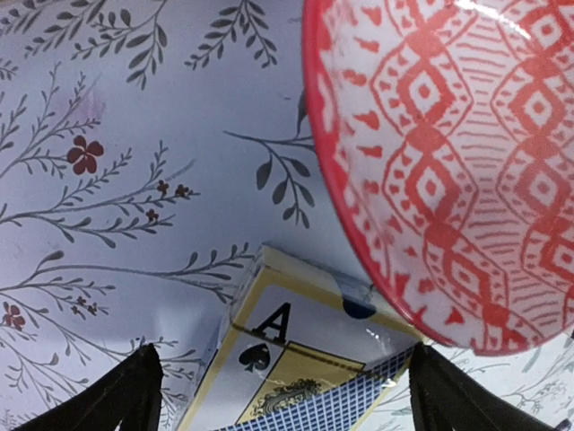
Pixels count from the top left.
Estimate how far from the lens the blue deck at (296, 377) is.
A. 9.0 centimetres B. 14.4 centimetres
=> A
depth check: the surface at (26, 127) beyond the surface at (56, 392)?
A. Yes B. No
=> B
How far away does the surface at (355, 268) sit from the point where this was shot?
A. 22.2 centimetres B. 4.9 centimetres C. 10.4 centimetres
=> C
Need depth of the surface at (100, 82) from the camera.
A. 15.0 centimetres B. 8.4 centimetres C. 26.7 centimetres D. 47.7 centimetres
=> B
